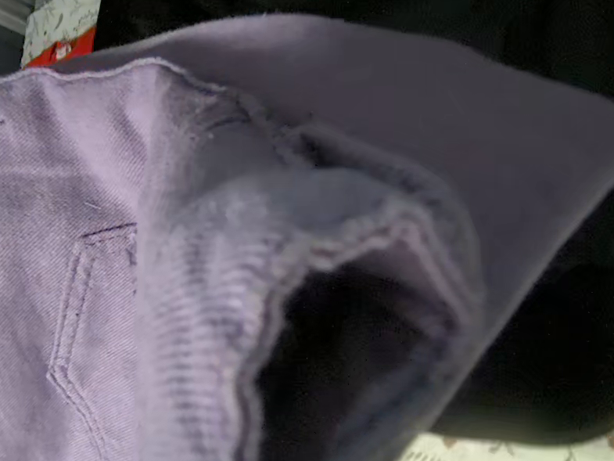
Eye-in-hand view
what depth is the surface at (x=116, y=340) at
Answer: 17.5 cm
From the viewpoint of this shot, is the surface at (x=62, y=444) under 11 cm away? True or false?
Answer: False
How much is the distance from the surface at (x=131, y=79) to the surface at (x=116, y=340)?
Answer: 8.4 cm
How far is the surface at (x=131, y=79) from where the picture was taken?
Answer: 14.7 cm
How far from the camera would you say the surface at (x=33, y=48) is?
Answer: 73.8 cm
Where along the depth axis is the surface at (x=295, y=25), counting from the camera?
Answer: 15.1 cm
